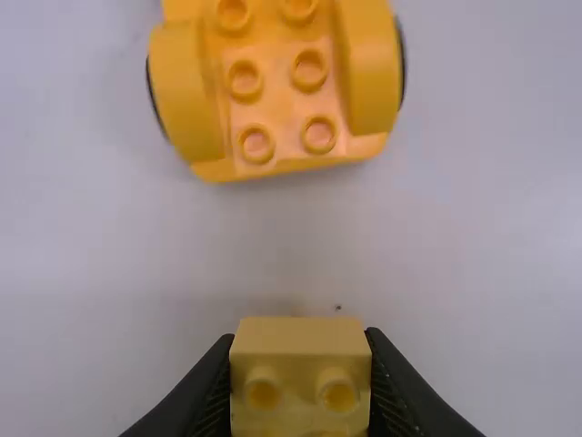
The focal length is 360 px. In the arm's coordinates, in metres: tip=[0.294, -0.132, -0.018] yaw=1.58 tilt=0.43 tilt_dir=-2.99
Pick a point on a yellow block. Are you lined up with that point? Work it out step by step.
Yellow block: at (300, 348)
Where the gripper would land: (300, 350)
Error right in the picture ≈ 0.001 m
Error up in the picture ≈ 0.006 m
Picture right, in the arm's axes = (cos(yaw), sin(yaw)) = (cos(1.58), sin(1.58)) = (-0.009, 1.000)
Picture up, in the arm's axes = (-sin(yaw), cos(yaw)) = (-1.000, -0.009)
Move = error right × picture right + error up × picture up = 0.001 × (-0.009, 1.000) + 0.006 × (-1.000, -0.009) = (-0.006, 0.001) m
Target = tip + move = (0.294, -0.132) + (-0.006, 0.001) = (0.288, -0.131) m
Distance to move = √((-0.006)² + 0.001²) = 0.006 m
Lined up (within 0.02 m)? 0.006 < 0.02, so yes
